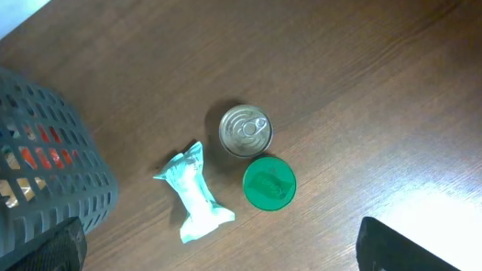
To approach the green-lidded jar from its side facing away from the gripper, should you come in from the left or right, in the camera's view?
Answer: Right
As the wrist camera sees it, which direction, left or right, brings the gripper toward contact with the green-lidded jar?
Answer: Right
